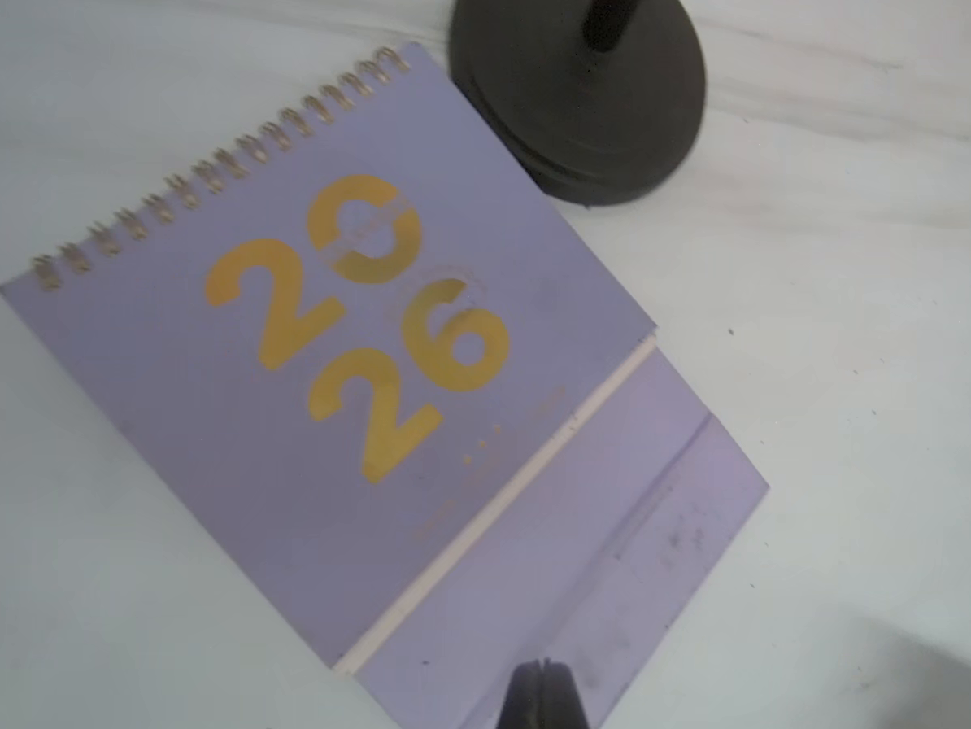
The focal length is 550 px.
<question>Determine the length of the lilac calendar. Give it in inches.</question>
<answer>8 inches</answer>
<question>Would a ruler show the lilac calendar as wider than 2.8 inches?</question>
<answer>Yes</answer>
